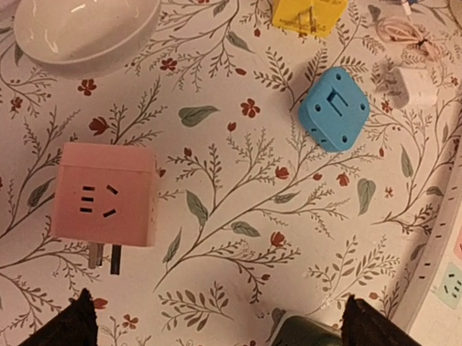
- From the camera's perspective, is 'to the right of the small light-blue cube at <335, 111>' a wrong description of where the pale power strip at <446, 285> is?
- No
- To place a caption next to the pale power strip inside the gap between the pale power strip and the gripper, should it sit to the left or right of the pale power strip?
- Left
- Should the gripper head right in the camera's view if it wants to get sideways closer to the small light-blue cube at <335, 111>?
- Yes
